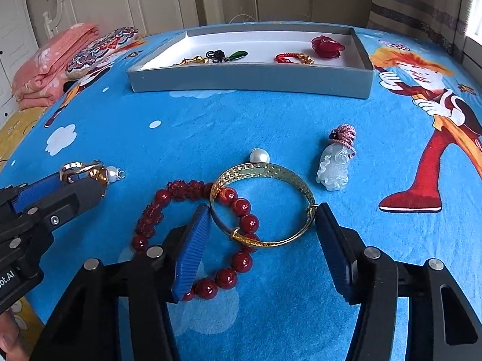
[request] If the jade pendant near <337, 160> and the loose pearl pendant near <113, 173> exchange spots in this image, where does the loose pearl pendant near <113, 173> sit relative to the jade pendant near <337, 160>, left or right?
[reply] right
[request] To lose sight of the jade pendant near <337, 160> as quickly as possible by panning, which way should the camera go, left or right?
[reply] left
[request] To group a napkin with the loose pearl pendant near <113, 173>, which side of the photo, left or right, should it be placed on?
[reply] left
